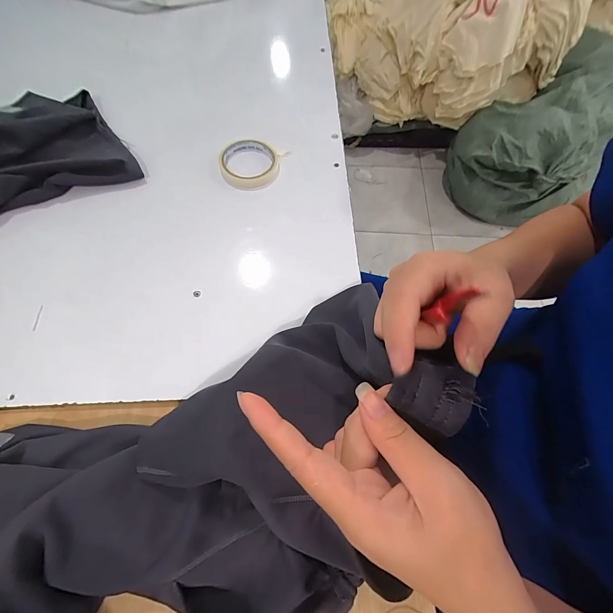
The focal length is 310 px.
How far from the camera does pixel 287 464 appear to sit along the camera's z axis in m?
0.149

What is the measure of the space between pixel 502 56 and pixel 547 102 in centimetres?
25.1

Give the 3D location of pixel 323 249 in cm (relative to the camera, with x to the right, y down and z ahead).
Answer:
(2.7, -9.2, 50.9)

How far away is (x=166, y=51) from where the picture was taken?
2.612 feet

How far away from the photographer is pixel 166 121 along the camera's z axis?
3.475 feet

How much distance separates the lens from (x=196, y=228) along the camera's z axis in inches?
19.07

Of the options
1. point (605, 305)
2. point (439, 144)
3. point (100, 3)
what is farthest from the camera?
point (439, 144)

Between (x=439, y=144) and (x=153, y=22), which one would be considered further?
(x=439, y=144)

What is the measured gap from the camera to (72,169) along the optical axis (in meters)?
0.457

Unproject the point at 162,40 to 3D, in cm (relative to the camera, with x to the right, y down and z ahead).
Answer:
(-34.8, -64.1, 75.6)

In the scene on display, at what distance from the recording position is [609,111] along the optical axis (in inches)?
48.43

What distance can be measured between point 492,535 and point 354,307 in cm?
23.1

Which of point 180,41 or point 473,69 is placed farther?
point 473,69

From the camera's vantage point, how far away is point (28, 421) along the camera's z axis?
0.346 metres

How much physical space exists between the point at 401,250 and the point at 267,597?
4.179 ft

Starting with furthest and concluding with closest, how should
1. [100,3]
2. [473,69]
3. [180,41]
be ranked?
[473,69] > [180,41] > [100,3]

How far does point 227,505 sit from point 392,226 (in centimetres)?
131.3

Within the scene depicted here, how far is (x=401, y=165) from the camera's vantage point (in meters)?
1.558

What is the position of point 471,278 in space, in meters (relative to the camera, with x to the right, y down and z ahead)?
(0.101, -0.017, 0.193)

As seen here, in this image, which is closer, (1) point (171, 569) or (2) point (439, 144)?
(1) point (171, 569)

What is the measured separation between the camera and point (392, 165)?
61.00 inches

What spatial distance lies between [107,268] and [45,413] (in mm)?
195

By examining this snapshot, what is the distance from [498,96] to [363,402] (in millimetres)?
1774
